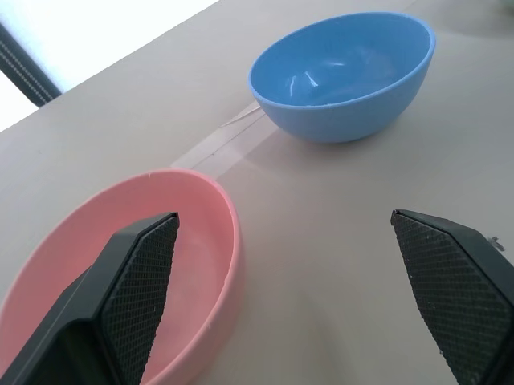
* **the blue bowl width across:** 5 in
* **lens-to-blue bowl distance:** 12 in
